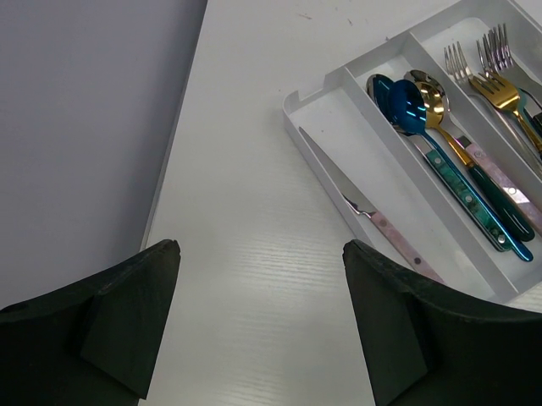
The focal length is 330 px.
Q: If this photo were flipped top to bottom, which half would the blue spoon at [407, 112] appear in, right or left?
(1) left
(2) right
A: (2)
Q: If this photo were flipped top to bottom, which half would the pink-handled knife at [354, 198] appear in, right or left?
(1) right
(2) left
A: (1)
